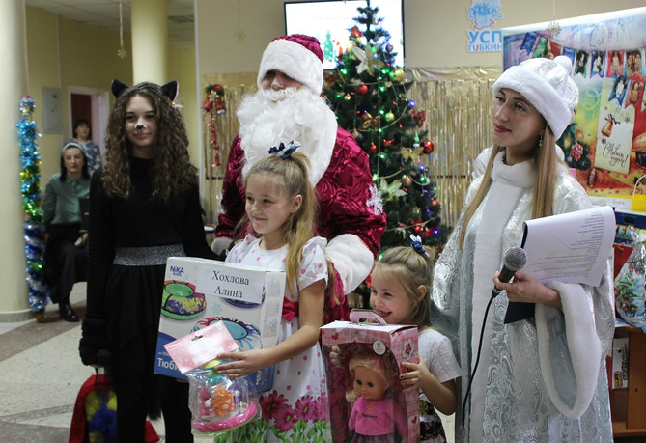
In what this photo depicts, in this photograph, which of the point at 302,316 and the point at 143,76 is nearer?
the point at 302,316

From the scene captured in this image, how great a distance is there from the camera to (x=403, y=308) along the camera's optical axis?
177 centimetres

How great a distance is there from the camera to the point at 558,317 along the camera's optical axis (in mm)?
1535

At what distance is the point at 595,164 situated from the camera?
3.76 meters

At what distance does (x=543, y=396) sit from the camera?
1.56m

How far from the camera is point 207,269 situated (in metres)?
1.64

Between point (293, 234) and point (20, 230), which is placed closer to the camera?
point (293, 234)

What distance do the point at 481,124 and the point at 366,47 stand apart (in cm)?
249

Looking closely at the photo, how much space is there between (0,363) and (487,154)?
3.51 meters

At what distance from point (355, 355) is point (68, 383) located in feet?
10.0

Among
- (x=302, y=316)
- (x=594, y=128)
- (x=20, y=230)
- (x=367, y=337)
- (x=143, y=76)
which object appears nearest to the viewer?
(x=367, y=337)

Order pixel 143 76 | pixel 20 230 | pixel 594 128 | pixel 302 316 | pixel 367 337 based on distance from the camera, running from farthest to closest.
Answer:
1. pixel 143 76
2. pixel 20 230
3. pixel 594 128
4. pixel 302 316
5. pixel 367 337

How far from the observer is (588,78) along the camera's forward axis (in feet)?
12.3

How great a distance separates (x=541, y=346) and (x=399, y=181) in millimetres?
2878

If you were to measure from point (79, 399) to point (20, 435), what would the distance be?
1.97 feet

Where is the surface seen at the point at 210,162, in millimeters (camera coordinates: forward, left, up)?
(7013, 1251, 653)

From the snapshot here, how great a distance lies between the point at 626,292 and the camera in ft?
9.63

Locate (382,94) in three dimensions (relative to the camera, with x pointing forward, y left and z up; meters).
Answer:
(4.34, -0.41, 0.87)

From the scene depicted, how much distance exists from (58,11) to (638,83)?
8.60 meters

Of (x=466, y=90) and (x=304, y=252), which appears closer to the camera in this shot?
(x=304, y=252)

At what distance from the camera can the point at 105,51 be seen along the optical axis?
11.2 m

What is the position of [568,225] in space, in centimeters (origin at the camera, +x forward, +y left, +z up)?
(140, -54, -1)

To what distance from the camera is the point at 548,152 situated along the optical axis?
61.0 inches
